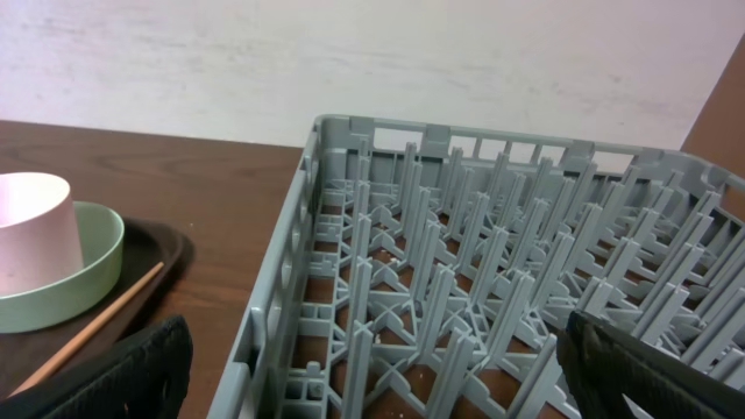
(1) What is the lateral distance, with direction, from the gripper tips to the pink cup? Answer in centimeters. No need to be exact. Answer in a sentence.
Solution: It comes to 22 cm to the left.
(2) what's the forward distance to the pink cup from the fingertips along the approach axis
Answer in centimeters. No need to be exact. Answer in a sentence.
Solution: It's 14 cm.
